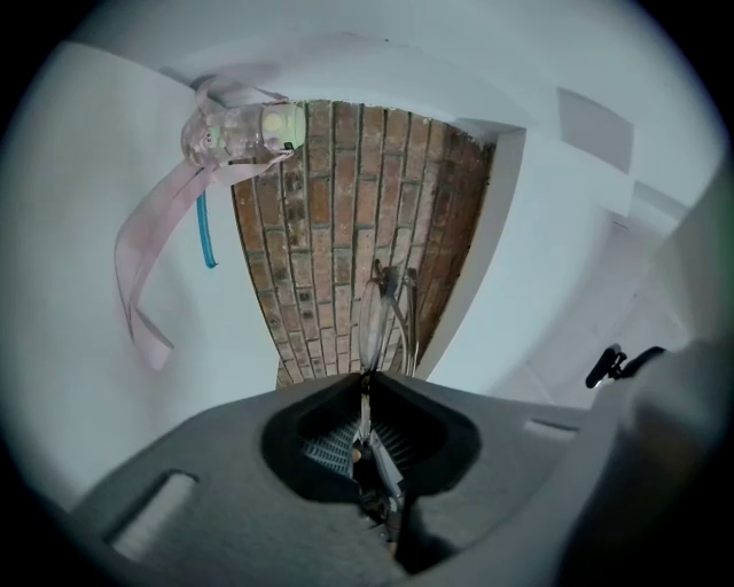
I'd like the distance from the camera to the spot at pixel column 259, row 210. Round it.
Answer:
approx. 14 inches
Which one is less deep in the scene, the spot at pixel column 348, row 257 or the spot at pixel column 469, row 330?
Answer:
the spot at pixel column 348, row 257
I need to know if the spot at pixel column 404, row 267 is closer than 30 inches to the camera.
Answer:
yep
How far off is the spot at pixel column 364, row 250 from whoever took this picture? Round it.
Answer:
approx. 19 inches
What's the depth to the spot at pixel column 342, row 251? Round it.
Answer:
approx. 19 inches
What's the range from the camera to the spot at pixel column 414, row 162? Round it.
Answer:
approx. 15 inches
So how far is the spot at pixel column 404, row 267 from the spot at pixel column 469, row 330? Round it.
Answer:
approx. 15 inches
